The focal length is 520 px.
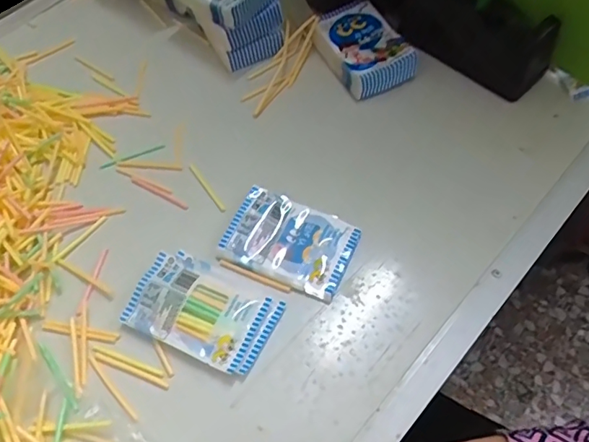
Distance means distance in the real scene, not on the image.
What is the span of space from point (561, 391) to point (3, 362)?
3.171ft

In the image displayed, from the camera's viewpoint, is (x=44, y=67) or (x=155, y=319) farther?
(x=44, y=67)

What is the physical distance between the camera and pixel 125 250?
0.452 meters

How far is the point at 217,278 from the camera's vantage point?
415mm

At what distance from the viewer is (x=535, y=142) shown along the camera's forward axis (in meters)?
0.560

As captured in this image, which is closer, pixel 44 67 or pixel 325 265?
pixel 325 265

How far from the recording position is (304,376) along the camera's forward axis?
38.5 cm

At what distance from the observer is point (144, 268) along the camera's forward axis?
43.9 centimetres

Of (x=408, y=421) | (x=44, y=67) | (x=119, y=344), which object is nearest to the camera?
(x=408, y=421)

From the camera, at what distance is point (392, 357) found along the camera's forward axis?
0.388 meters

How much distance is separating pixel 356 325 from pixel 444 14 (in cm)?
31.9

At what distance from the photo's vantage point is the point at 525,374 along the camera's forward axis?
3.298ft

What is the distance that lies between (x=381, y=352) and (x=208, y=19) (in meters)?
0.368

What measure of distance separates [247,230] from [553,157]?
1.163 ft

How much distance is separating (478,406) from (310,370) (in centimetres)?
73.2

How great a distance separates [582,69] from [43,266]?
515 millimetres

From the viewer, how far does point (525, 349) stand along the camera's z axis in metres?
1.033

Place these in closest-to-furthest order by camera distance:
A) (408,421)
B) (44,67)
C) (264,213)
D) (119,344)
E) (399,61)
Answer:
1. (408,421)
2. (119,344)
3. (264,213)
4. (399,61)
5. (44,67)

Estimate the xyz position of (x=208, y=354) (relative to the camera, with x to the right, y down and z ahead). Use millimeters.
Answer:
(-65, 100, 386)

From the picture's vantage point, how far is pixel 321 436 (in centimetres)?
36.2

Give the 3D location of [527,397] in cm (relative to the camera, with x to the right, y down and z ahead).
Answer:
(44.5, 33.8, 98.3)

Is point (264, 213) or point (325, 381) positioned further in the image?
point (264, 213)

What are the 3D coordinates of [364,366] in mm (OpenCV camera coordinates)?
(52, 109, 385)
